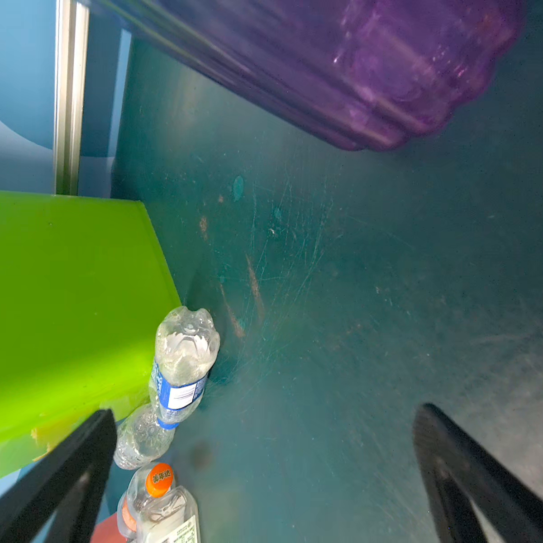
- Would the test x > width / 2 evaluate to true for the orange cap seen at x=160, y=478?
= no
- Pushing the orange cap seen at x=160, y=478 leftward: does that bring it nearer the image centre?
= no
